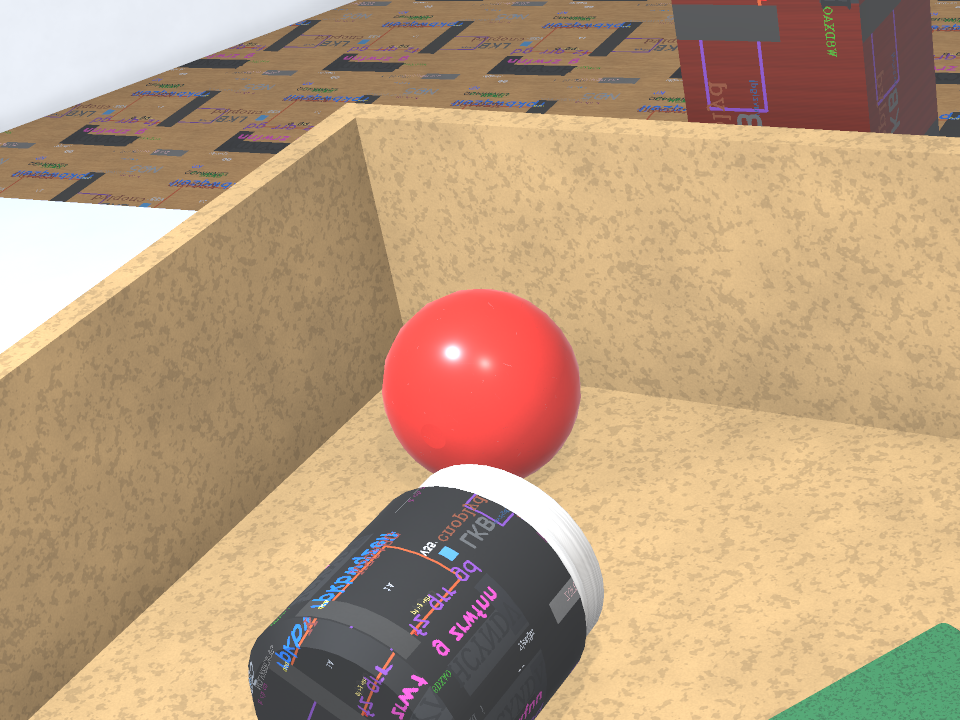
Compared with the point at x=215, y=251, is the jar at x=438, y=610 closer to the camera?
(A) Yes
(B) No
(A) Yes
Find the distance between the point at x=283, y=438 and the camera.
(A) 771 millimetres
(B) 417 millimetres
(A) 771 millimetres
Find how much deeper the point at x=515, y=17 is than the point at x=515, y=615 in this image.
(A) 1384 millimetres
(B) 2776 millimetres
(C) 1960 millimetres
(B) 2776 millimetres
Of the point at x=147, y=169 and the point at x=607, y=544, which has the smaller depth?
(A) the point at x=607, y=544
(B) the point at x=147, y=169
(A) the point at x=607, y=544
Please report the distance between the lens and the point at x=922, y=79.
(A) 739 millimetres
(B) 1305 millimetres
(A) 739 millimetres
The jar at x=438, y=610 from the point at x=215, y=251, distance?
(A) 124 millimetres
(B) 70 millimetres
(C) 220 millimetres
(C) 220 millimetres
